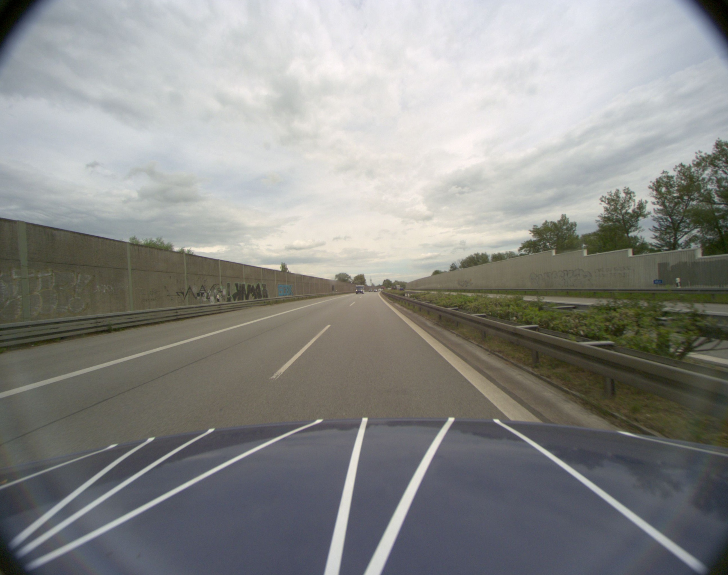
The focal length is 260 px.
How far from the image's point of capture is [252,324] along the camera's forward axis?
1254 cm

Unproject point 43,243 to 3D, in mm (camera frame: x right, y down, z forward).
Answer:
(-12201, -1776, 9676)

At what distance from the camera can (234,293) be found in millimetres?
23078

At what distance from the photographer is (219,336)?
371 inches

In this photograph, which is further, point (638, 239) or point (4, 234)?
point (638, 239)

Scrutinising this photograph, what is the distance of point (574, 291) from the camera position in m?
21.1

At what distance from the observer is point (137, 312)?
1344 cm

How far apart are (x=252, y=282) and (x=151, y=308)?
12.4m

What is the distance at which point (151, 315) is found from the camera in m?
12.2

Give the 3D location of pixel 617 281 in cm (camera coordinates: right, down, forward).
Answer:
(1912, -66, 1938)

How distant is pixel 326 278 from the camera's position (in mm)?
63410

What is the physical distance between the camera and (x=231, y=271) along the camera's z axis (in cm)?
2281

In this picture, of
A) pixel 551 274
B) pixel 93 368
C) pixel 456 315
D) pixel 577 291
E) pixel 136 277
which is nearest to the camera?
pixel 93 368

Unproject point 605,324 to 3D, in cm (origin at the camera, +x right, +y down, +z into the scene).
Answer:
(409, 59, 436)

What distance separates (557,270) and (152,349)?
103 ft

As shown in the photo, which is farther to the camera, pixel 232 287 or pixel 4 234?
pixel 232 287

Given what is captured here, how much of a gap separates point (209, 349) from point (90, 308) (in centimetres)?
852

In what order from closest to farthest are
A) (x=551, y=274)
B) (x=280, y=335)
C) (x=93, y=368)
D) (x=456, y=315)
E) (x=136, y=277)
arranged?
(x=93, y=368) < (x=456, y=315) < (x=280, y=335) < (x=136, y=277) < (x=551, y=274)

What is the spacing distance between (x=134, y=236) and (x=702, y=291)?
56991mm

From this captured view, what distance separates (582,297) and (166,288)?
98.2 ft

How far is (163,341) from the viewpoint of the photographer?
8.84 m

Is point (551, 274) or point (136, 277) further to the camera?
point (551, 274)

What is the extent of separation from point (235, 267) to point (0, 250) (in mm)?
15029
